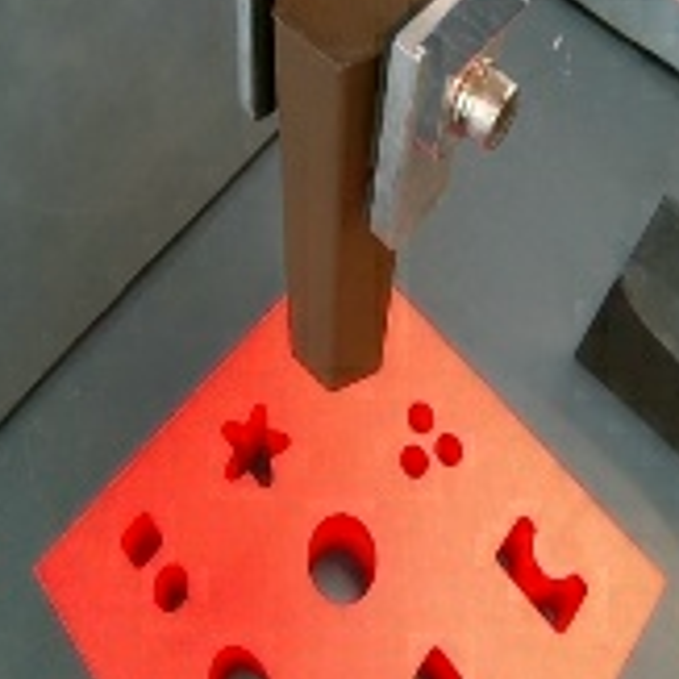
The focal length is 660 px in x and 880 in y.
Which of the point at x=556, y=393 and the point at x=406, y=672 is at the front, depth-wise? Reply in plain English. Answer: Comparing the point at x=556, y=393 and the point at x=406, y=672, the smaller distance from the camera belongs to the point at x=406, y=672.
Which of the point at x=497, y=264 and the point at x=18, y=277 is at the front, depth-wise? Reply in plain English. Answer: Comparing the point at x=497, y=264 and the point at x=18, y=277, the smaller distance from the camera belongs to the point at x=18, y=277.
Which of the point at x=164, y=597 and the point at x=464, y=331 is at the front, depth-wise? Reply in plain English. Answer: Comparing the point at x=164, y=597 and the point at x=464, y=331, the smaller distance from the camera belongs to the point at x=164, y=597.
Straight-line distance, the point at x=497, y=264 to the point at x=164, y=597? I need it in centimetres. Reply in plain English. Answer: Between the point at x=497, y=264 and the point at x=164, y=597, the distance is 28 cm.
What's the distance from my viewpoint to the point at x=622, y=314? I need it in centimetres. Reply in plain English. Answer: From the viewpoint of this photo, the point at x=622, y=314 is 40 cm away.
